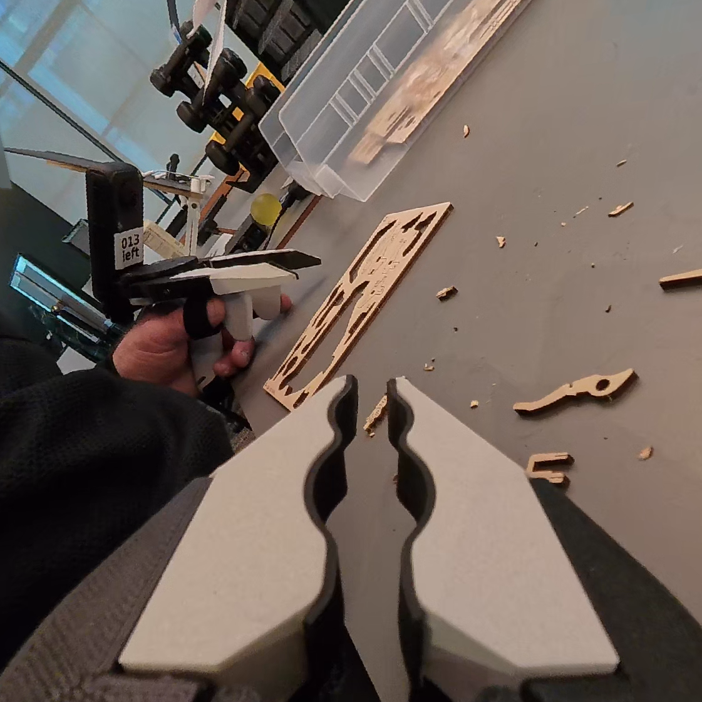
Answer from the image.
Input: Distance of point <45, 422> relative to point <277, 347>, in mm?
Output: 230 mm
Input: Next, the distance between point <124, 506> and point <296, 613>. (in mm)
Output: 188 mm
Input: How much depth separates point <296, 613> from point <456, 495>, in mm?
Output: 22 mm
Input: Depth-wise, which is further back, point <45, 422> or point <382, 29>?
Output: point <382, 29>
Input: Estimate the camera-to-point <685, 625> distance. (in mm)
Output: 61 mm
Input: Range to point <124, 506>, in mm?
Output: 224 mm
